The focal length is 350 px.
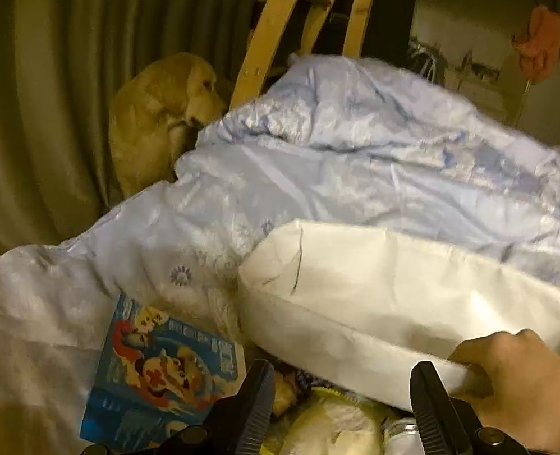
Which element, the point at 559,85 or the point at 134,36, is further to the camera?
the point at 559,85

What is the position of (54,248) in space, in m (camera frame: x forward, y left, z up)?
(0.318, 0.248, -0.011)

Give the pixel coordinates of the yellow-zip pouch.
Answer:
[331, 437]

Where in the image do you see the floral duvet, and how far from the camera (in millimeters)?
(393, 179), 571 millimeters

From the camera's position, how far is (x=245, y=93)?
840mm

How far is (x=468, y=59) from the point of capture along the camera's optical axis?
213.1 cm

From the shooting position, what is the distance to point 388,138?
0.58 m

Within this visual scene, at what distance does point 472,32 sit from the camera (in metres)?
2.03

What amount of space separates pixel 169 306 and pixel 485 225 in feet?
1.55

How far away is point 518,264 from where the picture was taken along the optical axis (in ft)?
1.33

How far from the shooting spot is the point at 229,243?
39.9 cm

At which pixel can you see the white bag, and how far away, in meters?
[393, 303], 0.351 meters

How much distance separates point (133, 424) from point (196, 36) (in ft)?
6.27

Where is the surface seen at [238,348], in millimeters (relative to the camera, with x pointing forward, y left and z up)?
(226, 31, -82)

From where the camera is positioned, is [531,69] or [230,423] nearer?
[230,423]

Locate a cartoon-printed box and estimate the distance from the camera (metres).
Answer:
(157, 376), 0.173 metres

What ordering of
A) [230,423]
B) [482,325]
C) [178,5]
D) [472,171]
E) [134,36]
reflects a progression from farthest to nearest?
[178,5]
[134,36]
[472,171]
[482,325]
[230,423]

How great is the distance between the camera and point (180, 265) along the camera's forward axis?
34.6cm

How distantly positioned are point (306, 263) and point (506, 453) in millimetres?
315

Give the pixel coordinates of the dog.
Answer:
(157, 123)

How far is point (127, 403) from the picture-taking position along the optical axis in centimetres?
15.1

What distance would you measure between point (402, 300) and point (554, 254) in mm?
286
